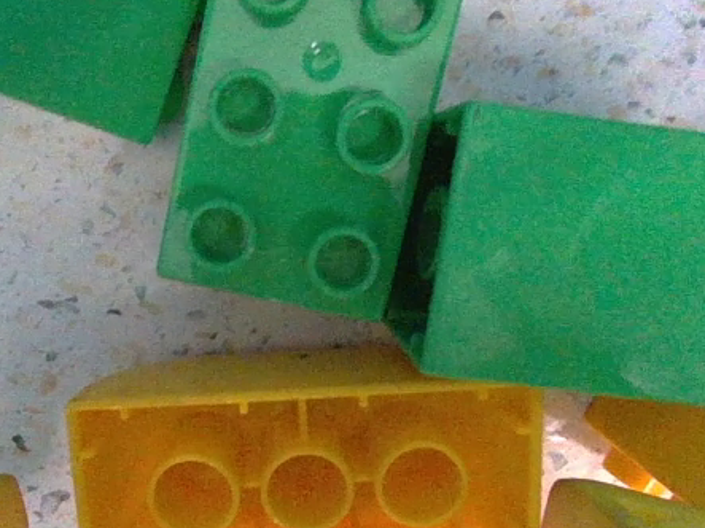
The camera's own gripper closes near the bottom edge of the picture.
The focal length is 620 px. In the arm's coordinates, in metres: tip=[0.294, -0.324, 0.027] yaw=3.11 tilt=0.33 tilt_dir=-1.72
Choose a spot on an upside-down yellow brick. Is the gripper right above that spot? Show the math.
Upside-down yellow brick: at (306, 496)
Spot straight below the gripper: (282, 511)
Gap right in the picture ≈ 0.004 m
Gap up in the picture ≈ 0.004 m
Picture right, in the arm's axes = (cos(yaw), sin(yaw)) = (cos(3.11), sin(3.11)) = (-1.000, 0.032)
Picture up, in the arm's axes = (-sin(yaw), cos(yaw)) = (-0.032, -1.000)
Move = gap right × picture right + gap up × picture up = 0.004 × (-1.000, 0.032) + 0.004 × (-0.032, -1.000) = (-0.004, -0.004) m
New position = tip + move = (0.294, -0.324) + (-0.004, -0.004) = (0.290, -0.328) m
Length of the move = √((-0.004)² + (-0.004)²) = 0.006 m
Lined up (within 0.02 m)? 0.006 < 0.02, so yes
